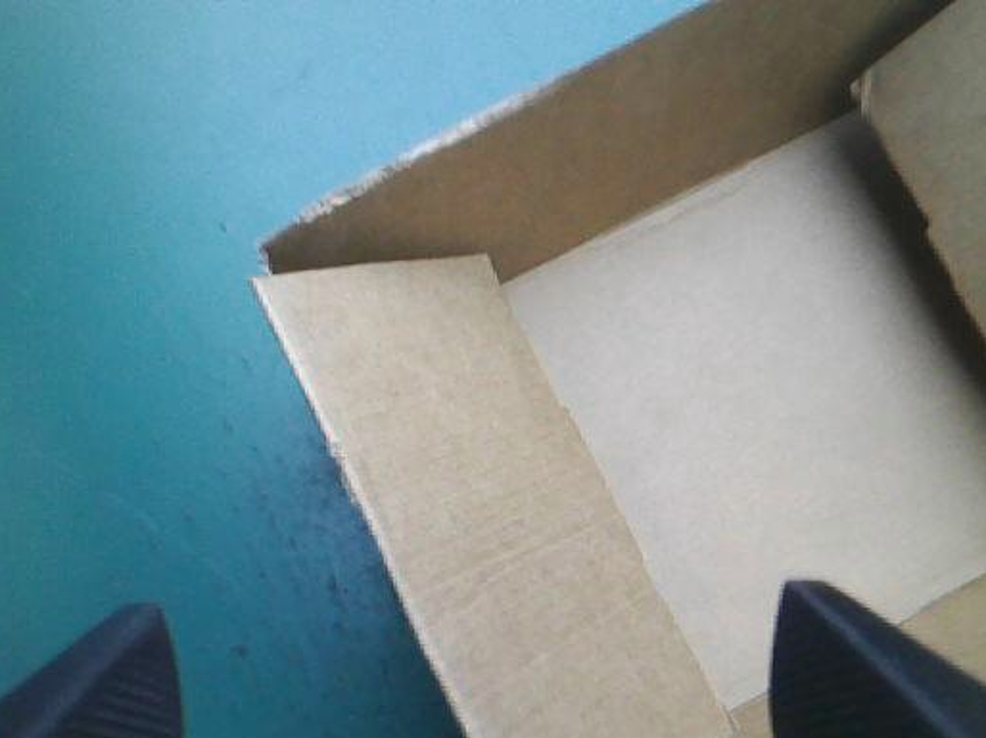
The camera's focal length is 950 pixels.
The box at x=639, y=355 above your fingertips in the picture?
Yes.

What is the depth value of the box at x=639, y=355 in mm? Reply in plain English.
It's roughly 363 millimeters from the lens.

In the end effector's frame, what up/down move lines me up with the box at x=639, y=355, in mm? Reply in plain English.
It's 36 millimeters down.

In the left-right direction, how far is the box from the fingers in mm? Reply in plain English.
Approximately 68 millimeters right.

